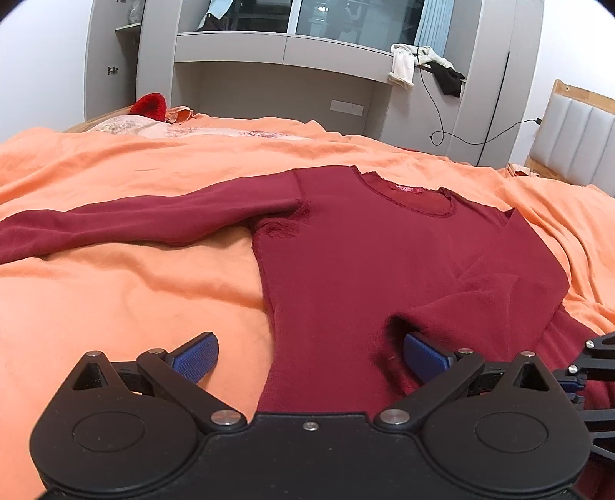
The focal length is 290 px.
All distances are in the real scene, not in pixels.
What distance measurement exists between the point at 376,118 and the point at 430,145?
40.4 centimetres

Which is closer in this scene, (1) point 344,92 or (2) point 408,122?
(2) point 408,122

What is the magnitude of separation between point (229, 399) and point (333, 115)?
2255mm

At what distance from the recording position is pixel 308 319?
0.608 ft

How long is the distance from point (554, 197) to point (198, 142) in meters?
0.80

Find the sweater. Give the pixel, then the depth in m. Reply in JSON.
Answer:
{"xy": [365, 262], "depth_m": 0.269}

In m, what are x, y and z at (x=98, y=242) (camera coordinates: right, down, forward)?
(-0.186, -0.020, 0.196)

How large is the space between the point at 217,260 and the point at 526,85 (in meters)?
2.29

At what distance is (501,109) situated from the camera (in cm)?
143.7

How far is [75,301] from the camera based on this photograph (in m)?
0.14

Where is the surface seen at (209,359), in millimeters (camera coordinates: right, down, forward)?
(-53, 47, 133)

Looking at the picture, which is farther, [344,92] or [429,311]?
[344,92]

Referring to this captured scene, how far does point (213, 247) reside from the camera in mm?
251

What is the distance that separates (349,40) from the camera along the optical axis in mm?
1860

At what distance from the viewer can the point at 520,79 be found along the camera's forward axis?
4.183 ft

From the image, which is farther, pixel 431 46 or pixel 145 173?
pixel 431 46

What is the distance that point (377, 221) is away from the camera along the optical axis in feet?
1.11

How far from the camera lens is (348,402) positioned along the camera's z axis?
5.45 inches
